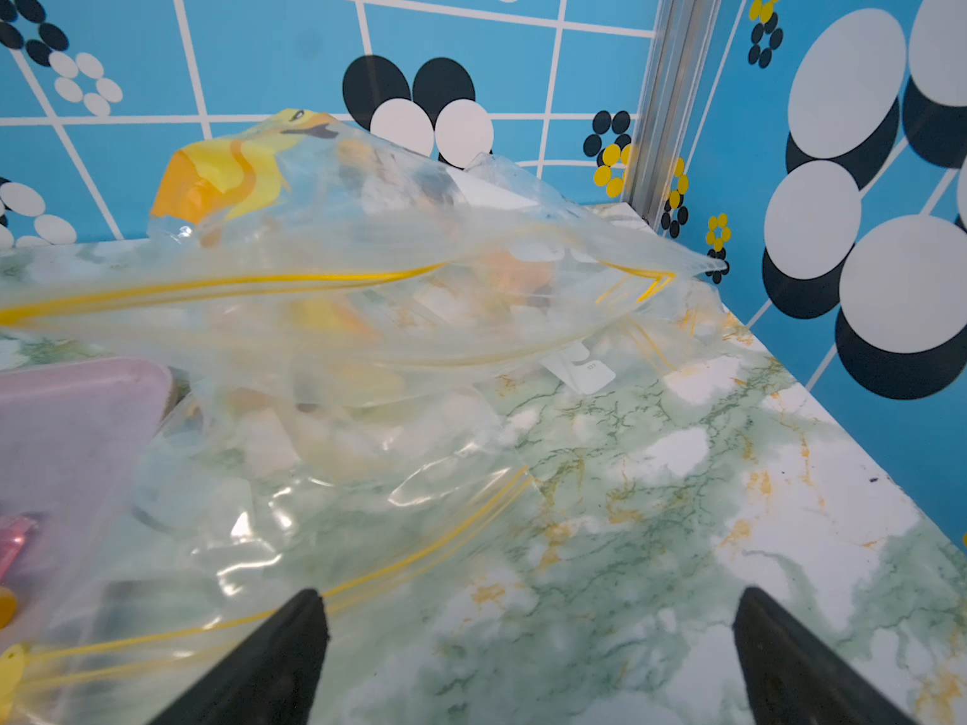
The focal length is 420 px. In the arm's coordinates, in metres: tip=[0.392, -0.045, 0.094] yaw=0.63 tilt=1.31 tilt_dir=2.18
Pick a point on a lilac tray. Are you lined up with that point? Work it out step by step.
Lilac tray: at (29, 440)
Going straight down, the gripper lands at: (503, 708)
Offset right in the picture: about -0.231 m
Offset up in the picture: about 0.090 m
Picture right, in the arm's axes = (cos(yaw), sin(yaw)) = (cos(0.63), sin(0.63)) = (0.808, 0.589)
Picture up, in the arm's axes = (-sin(yaw), cos(yaw)) = (-0.589, 0.808)
Move = offset right * picture right + offset up * picture up = -0.231 * (0.808, 0.589) + 0.090 * (-0.589, 0.808) = (-0.240, -0.063) m
Target = tip + move = (0.392, -0.045) + (-0.240, -0.063) = (0.152, -0.108) m
Distance to move = sqrt((-0.240)^2 + (-0.063)^2) = 0.248 m
Lined up (within 0.02 m)? 0.248 >= 0.02, so no
